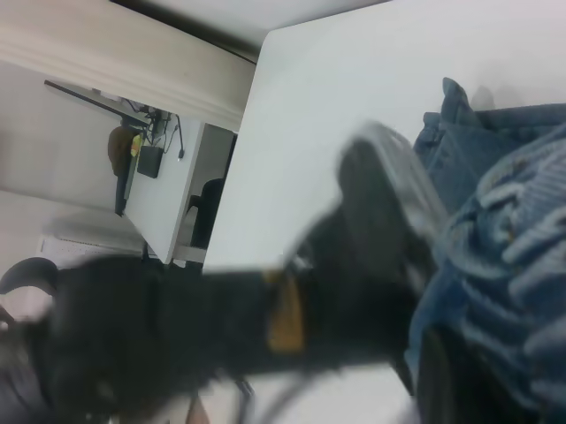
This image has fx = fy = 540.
What's the depth of pixel x=372, y=123 in this frame, in metres? Answer in a sentence.
Looking through the camera, pixel x=372, y=123 is about 0.559 m away.

What's the depth of pixel x=313, y=95 in this frame, in metres? Answer in a sentence.
Looking through the camera, pixel x=313, y=95 is about 0.703 m away.

What's the depth of pixel x=30, y=287 in this frame, in metres? Answer in a sentence.
Looking through the camera, pixel x=30, y=287 is about 2.315 m away.

What's the depth of pixel x=192, y=60 in this frame, in metres? Answer in a sentence.
Looking through the camera, pixel x=192, y=60 is about 0.990 m away.

What's the depth of pixel x=428, y=56 in this frame, in metres? Answer in a sentence.
Looking through the camera, pixel x=428, y=56 is about 0.497 m away.

